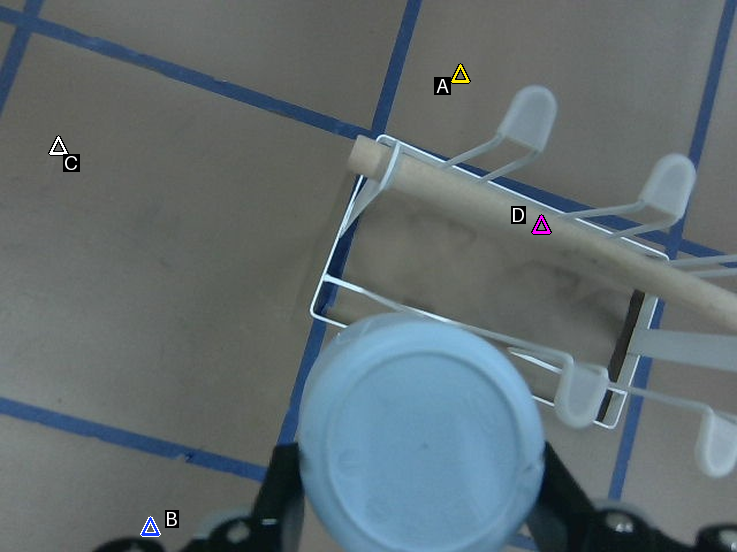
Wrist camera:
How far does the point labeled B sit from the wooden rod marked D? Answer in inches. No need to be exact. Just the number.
12
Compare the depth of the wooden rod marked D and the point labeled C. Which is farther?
point labeled C
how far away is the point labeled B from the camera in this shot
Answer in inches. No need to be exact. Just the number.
13
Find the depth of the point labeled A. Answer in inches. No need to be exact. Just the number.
15
